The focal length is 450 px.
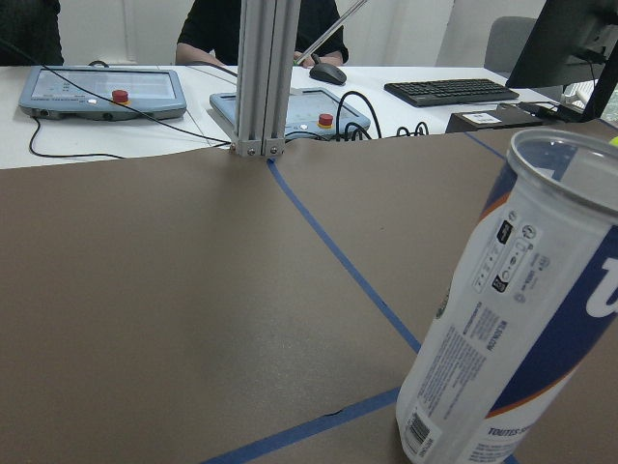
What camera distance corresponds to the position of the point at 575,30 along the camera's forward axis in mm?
983

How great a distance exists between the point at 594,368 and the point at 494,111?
2.636ft

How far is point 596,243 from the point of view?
169 mm

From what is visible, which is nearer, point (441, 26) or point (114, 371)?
point (114, 371)

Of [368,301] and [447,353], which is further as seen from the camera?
[368,301]

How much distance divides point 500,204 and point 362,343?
0.676ft

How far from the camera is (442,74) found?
58.89 inches

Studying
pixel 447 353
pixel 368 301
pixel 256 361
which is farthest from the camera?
pixel 368 301

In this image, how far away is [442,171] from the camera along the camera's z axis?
25.86 inches

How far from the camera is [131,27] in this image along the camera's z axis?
2190 mm

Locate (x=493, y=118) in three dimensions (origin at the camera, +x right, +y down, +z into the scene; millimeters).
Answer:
(416, -259, 1008)

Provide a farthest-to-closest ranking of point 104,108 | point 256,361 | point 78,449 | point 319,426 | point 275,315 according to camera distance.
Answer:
point 104,108 → point 275,315 → point 256,361 → point 319,426 → point 78,449

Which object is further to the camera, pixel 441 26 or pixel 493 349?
pixel 441 26

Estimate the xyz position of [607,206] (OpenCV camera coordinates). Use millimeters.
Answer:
(109, -10, 163)

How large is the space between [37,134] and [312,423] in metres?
0.726

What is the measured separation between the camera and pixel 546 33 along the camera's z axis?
92.1 centimetres

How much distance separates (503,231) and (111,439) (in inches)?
10.15

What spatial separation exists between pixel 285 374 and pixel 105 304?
0.158 meters

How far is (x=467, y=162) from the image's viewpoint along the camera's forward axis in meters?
0.696

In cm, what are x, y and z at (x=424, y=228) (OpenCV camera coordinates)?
(13.5, -0.6, 52.5)

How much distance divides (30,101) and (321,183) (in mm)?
605

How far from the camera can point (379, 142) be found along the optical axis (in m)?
0.707

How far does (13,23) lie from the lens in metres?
1.088
